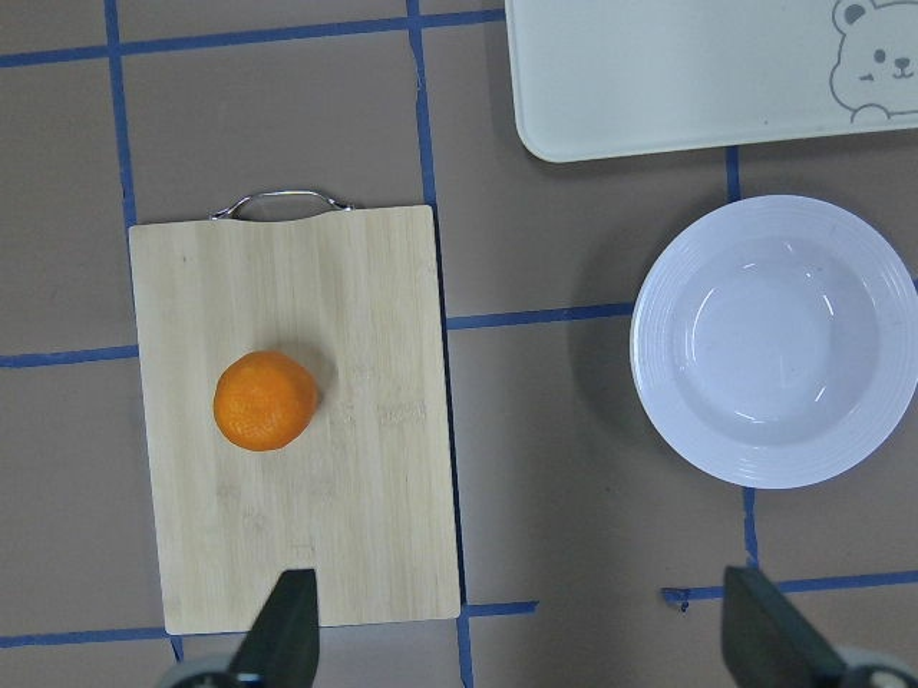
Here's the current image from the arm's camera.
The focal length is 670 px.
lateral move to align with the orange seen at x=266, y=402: 15 centimeters to the left
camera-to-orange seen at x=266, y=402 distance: 46 centimeters
